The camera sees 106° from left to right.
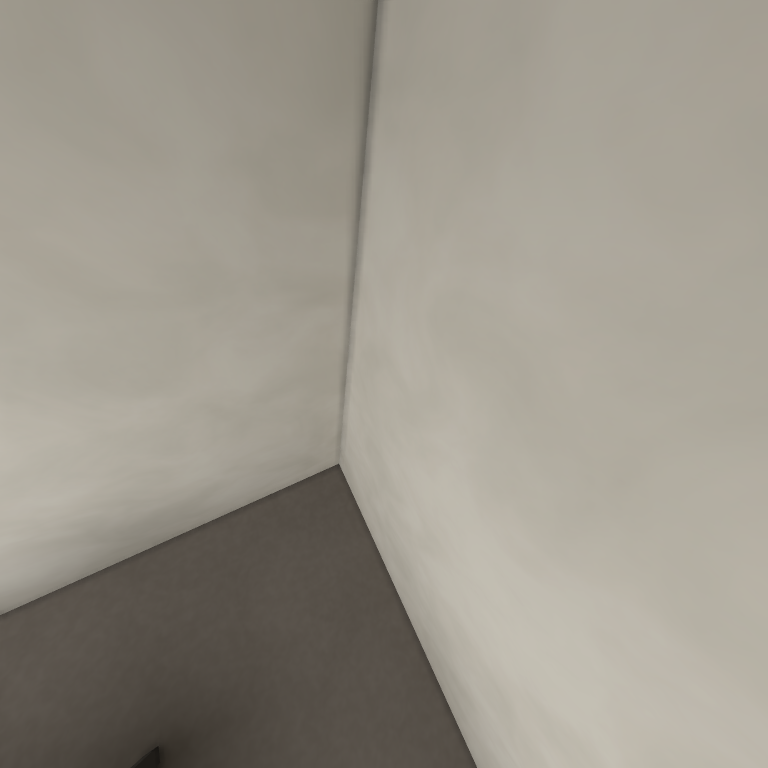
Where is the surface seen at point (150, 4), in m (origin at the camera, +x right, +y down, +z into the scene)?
(-0.319, -0.519, 0.394)

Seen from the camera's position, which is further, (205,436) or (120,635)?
(120,635)

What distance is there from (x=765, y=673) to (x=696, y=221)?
0.481 metres

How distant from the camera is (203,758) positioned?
53.85 inches

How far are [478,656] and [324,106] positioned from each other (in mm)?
1621

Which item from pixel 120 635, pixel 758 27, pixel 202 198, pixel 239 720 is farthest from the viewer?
pixel 120 635

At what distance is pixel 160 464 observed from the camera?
119.3 cm

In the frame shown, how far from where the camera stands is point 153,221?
57.5cm

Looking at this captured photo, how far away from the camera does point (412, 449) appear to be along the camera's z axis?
3.116 ft

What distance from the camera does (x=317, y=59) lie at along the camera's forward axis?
0.511 metres

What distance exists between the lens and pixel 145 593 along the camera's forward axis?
1.670m

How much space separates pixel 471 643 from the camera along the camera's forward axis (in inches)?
40.39

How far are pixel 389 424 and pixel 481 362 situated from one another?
57.4 cm

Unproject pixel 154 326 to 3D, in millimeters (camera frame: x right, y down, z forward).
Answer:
(-587, -147, 738)

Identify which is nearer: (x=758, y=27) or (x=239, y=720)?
(x=758, y=27)

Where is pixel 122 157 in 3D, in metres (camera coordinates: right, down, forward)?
(-0.444, -0.384, 0.490)

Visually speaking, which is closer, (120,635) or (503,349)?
(503,349)

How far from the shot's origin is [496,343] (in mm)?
498

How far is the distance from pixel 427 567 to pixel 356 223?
128.4 centimetres

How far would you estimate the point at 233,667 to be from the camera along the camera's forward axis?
1554mm

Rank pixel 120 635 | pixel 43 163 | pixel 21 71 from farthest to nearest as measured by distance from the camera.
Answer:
pixel 120 635, pixel 43 163, pixel 21 71

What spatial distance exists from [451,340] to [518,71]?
38.2cm

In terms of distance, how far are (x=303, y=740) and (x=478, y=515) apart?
1750 mm
